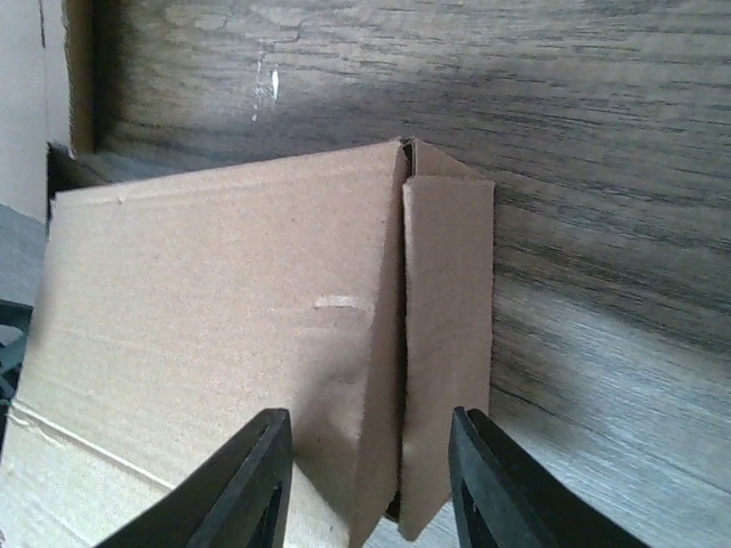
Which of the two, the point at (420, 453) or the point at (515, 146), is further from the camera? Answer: the point at (515, 146)
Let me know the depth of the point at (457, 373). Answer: 12.0cm
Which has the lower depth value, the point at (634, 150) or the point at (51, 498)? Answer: the point at (634, 150)
